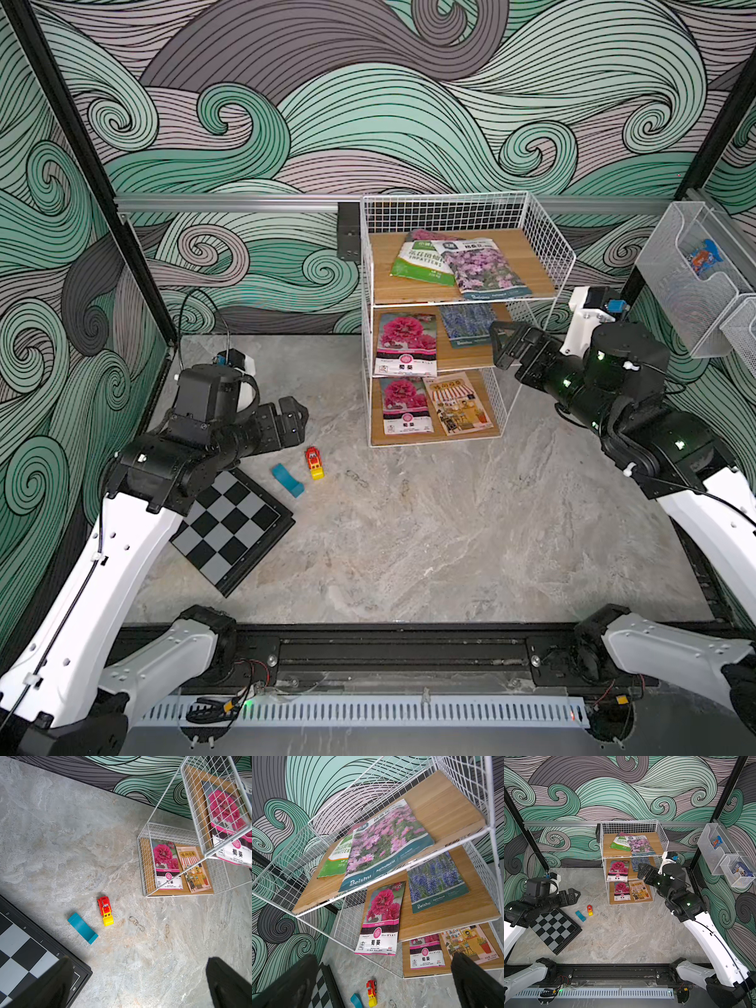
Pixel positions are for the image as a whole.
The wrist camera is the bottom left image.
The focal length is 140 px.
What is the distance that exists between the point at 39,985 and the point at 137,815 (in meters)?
0.55

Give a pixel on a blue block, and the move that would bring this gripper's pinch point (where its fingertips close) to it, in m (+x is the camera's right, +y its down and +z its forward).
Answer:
(83, 928), offset (-0.112, 0.054, 0.259)

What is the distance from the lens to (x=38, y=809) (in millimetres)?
419

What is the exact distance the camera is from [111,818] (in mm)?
491

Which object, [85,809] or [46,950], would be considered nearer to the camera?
[46,950]

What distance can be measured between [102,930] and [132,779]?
1.615 ft

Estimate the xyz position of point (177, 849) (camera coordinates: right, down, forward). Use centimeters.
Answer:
(20.4, -11.8, 53.5)

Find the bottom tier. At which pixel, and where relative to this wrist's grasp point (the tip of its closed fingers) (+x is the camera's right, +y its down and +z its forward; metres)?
(168, 865), offset (0.142, -0.107, 0.401)

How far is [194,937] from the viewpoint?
454 millimetres

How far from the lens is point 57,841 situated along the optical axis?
0.41m

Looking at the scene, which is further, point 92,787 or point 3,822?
point 92,787

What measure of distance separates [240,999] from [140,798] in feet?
2.09

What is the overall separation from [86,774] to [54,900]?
1.363 feet

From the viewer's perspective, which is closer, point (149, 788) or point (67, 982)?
point (67, 982)

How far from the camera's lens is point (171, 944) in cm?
42.3

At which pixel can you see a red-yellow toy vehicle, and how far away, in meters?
(105, 910), 0.372 meters

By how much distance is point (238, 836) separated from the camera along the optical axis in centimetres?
17.5

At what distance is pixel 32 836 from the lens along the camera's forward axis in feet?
1.29

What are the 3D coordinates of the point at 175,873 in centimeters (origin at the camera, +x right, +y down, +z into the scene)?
(18.0, -2.7, 49.3)

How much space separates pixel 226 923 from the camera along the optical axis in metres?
0.51
